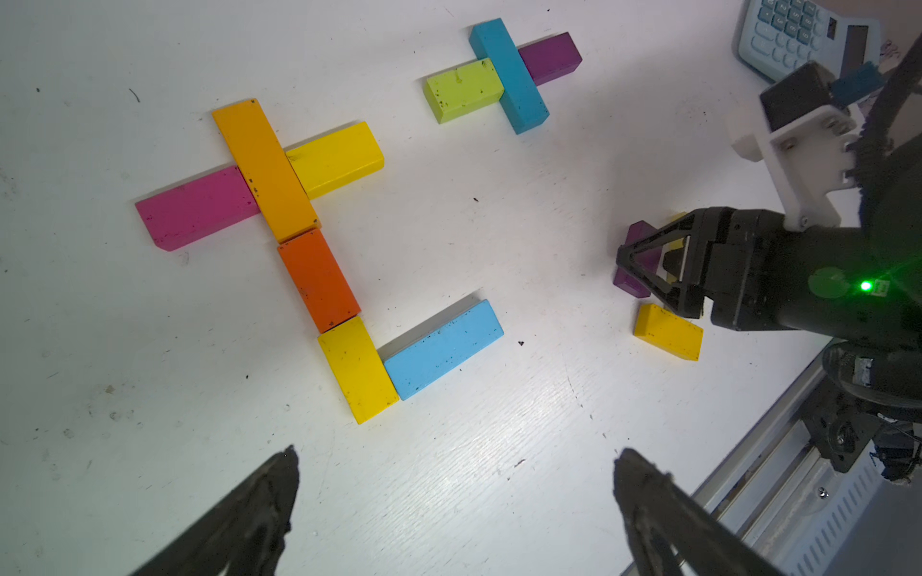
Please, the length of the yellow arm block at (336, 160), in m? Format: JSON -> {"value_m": 0.059}
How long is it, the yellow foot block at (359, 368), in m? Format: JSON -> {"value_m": 0.060}
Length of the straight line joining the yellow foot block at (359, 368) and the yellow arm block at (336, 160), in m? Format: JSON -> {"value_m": 0.135}
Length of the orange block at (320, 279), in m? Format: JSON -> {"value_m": 0.061}
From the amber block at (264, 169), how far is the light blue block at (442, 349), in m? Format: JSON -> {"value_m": 0.164}
